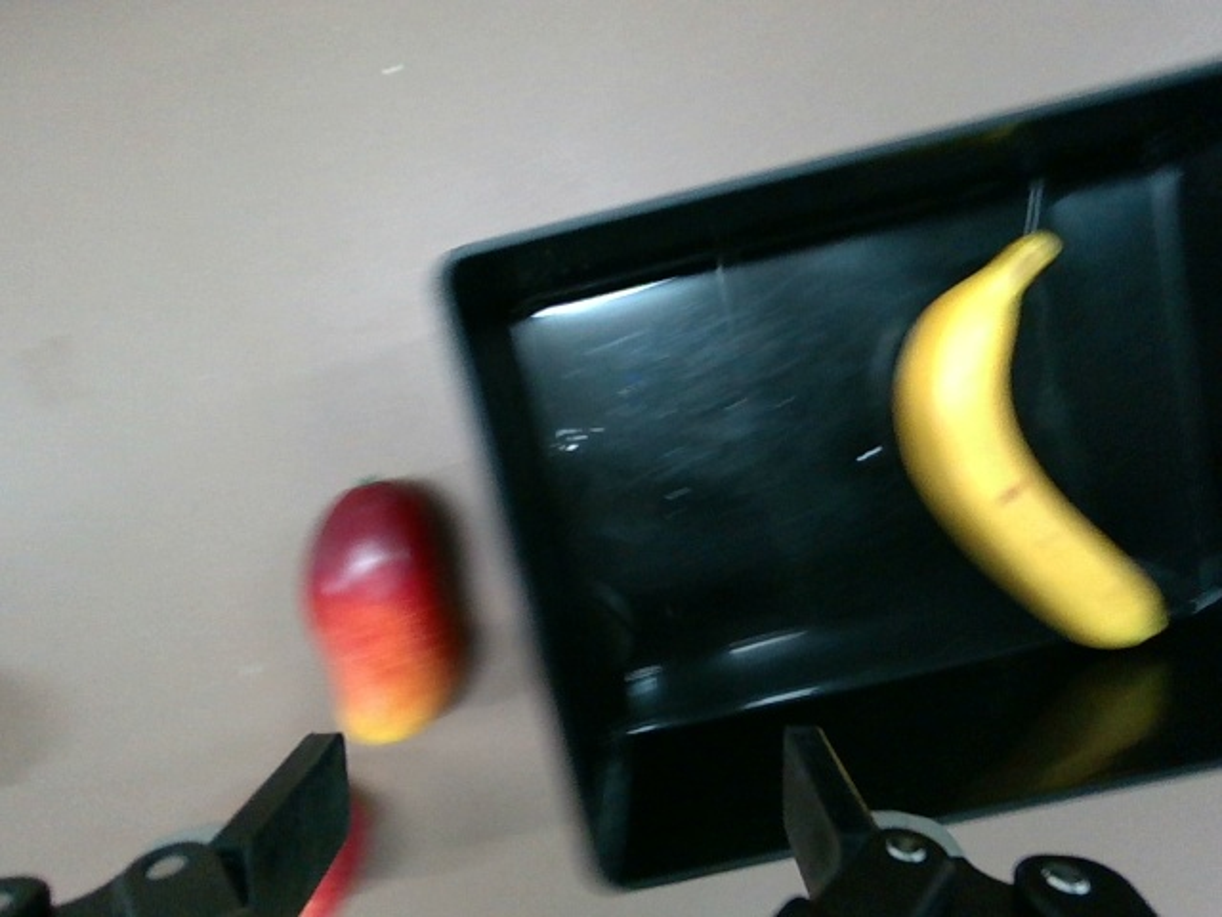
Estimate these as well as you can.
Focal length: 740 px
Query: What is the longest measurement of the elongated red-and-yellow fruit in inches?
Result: about 4.5 inches
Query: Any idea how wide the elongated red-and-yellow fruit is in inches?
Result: about 2.5 inches
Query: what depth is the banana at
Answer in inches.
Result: about 12.3 inches
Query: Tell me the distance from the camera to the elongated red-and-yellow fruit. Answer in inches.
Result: about 12.2 inches
